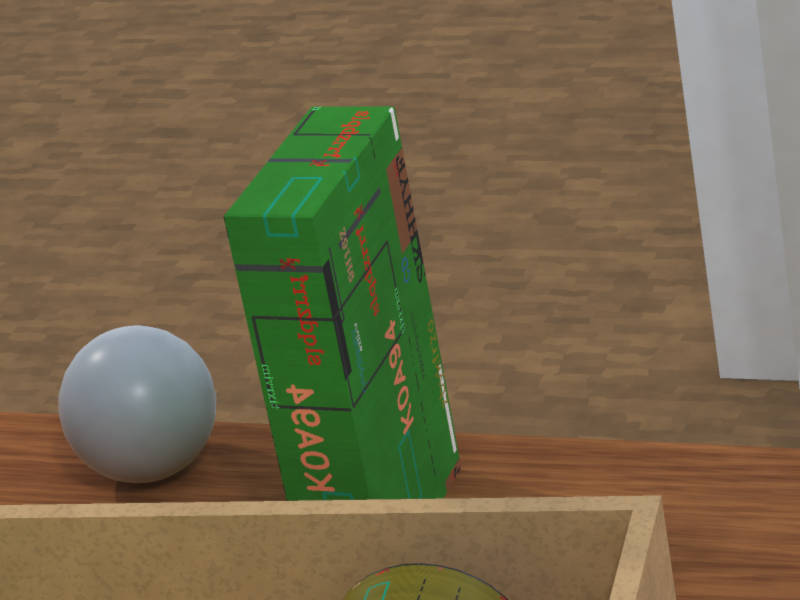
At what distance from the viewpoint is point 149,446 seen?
1134 mm

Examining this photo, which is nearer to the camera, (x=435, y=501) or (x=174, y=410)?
(x=435, y=501)

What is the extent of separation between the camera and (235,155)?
11.395ft

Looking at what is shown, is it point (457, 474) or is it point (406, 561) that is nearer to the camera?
point (406, 561)

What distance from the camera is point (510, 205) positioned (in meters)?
3.225

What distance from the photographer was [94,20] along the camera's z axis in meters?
3.953

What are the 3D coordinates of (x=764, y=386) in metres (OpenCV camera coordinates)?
(0.370, 0.088, 2.781)

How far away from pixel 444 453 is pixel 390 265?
0.099 m

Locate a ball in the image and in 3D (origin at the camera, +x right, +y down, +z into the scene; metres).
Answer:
(137, 404), at (-0.108, 0.043, 1.129)

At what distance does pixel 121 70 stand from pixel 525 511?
2.869 metres

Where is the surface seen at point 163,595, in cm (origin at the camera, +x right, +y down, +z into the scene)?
(-8.8, 11.0, 102.2)

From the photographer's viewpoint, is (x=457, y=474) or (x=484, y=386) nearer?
(x=457, y=474)

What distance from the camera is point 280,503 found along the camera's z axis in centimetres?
99.7

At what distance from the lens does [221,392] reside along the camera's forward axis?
2.954m

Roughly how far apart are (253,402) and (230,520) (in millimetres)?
1929

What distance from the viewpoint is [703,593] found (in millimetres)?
1034

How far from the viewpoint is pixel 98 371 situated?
1136mm

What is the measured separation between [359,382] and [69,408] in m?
0.165
